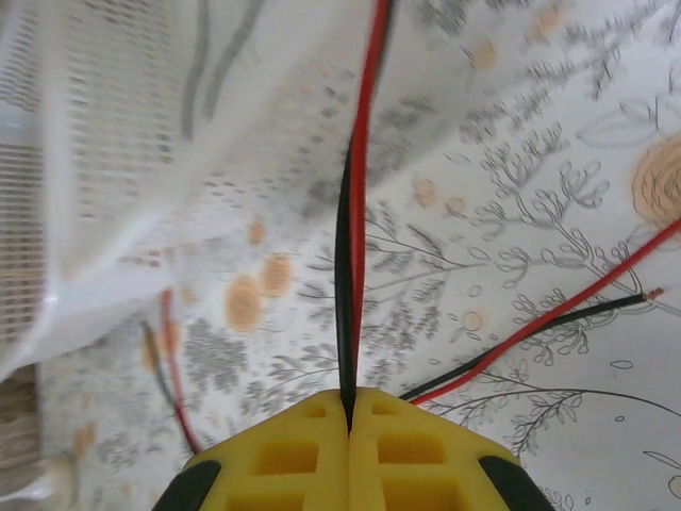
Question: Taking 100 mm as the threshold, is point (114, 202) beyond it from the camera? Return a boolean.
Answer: True

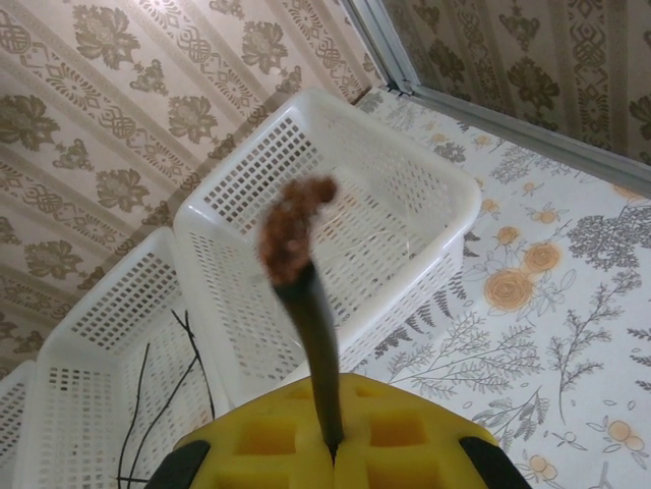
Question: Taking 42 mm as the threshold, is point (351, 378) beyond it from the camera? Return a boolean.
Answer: True

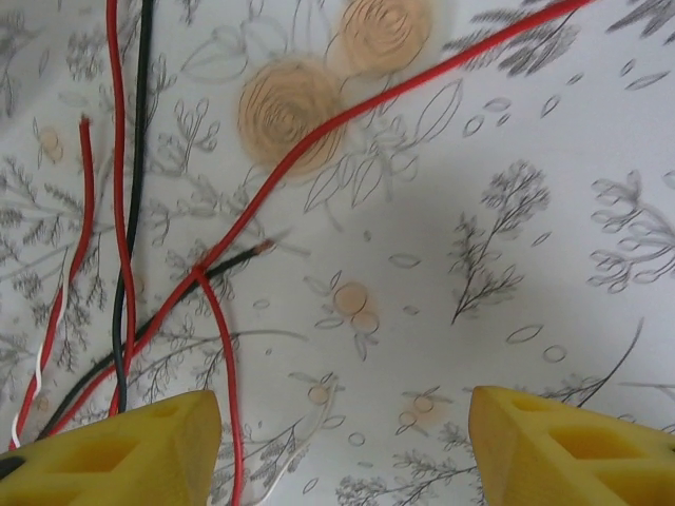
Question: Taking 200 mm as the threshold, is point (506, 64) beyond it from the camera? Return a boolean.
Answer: False

